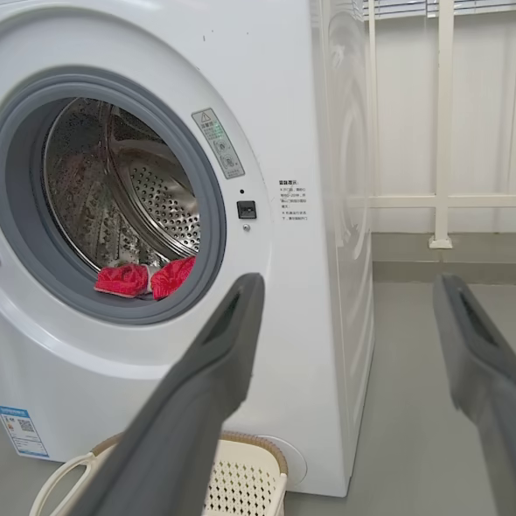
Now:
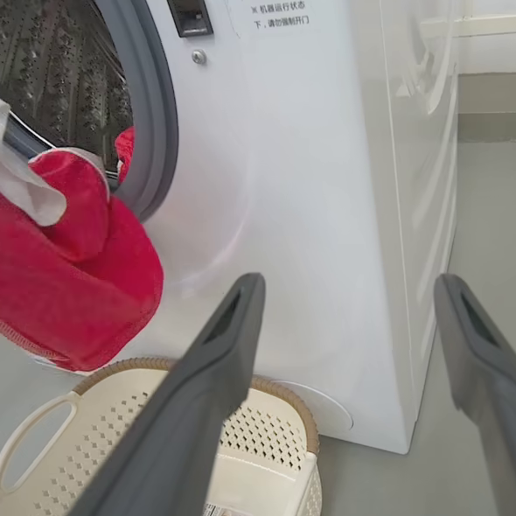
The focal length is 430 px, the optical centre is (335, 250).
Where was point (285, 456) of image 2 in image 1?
[252, 508]
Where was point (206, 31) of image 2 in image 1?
[253, 217]
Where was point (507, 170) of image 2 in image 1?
[411, 302]
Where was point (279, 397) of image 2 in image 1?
[258, 446]
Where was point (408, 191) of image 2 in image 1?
[345, 301]
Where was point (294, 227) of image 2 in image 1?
[285, 316]
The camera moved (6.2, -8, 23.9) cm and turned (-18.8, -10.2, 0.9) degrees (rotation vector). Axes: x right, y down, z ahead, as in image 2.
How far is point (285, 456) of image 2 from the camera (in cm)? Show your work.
Match in image 1: (252, 508)
Lens distortion: small
With the camera's turn undone = (252, 508) rotated by (18.8, 10.2, -0.9) degrees = (338, 341)
Parallax in y = 341 - 456 = -115 px
Pixels from centre = 341 - 250 = 91 px
Depth = (focal length · move down - pixels from centre · move ahead) / parallax = (430 · (-8) - 91 · 23.9) / (-115) = (-3440 - 2174.9) / (-115) = -5614.9 / (-115) = 48.8 cm
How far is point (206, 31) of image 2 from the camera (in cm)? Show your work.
Match in image 1: (253, 217)
Lens distortion: small
With the camera's turn undone = (253, 217) rotated by (18.8, 10.2, -0.9) degrees = (326, 68)
Parallax in x = 326 - 206 = 120 px
Pixels from centre = 326 - 335 = -9 px
Depth = (focal length · move right - pixels from centre · move ahead) / parallax = (430 · 6.2 - (-9) · 23.9) / 120 = (2666 - (-215.1)) / 120 = 2881.1 / 120 = 24.0 cm
